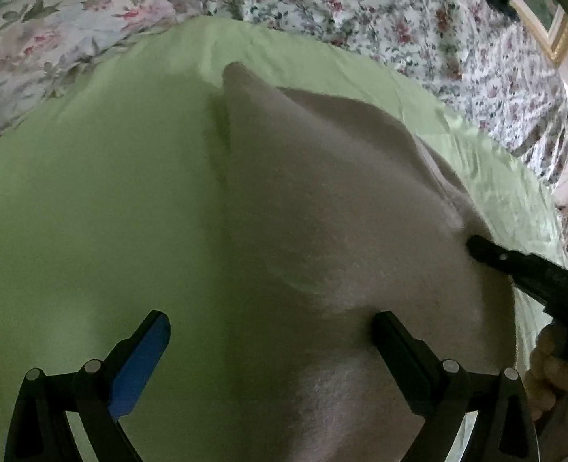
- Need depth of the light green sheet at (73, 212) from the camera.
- 14.0 centimeters
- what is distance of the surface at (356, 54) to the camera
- 38.4 centimeters
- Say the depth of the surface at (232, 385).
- 12.0 centimeters
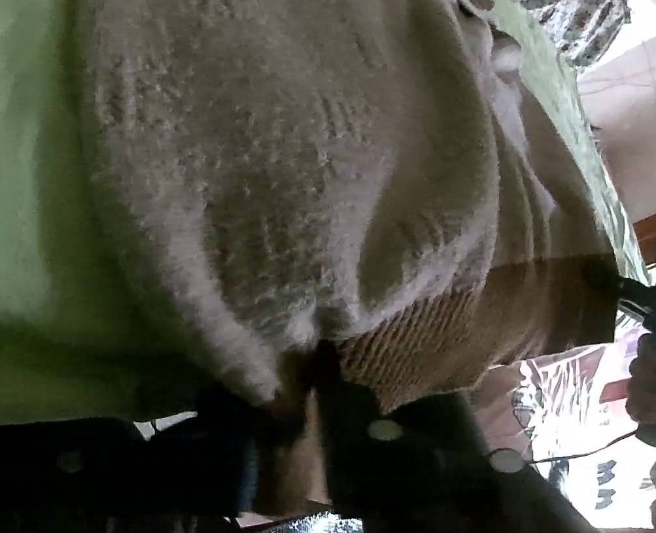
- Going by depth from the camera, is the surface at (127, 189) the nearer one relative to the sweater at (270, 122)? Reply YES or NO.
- YES
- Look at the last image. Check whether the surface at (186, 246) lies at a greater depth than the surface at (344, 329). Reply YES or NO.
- NO
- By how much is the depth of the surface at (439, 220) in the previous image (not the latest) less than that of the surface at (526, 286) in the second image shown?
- 3.8 centimeters
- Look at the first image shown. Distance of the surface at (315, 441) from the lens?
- 8.5 centimeters
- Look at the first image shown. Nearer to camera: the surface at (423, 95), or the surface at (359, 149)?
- the surface at (359, 149)
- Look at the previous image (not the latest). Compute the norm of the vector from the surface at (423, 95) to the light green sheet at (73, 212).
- 58.3 centimeters
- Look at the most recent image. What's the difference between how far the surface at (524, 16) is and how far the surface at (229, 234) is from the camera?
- 58.6 centimeters
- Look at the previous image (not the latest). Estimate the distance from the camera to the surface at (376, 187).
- 15.5 centimeters
